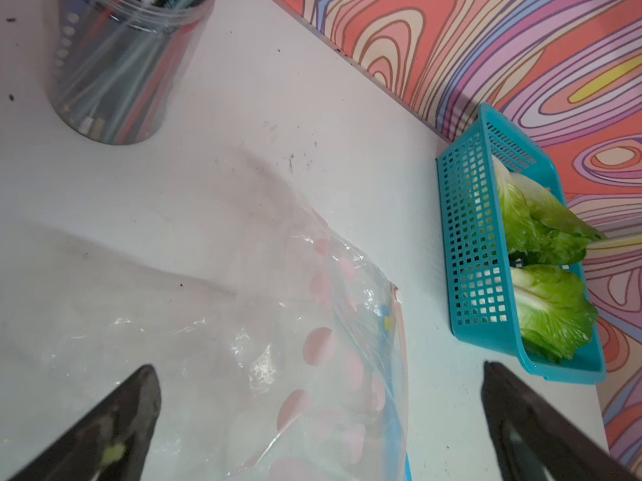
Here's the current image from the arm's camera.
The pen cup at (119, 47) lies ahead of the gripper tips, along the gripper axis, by 136 mm.
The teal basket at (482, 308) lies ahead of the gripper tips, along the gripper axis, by 253 mm.
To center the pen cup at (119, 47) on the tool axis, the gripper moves 111 mm to the left and 76 mm up.
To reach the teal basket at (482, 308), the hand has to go right.
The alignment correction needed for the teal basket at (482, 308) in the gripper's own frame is 209 mm to the right and 220 mm down.
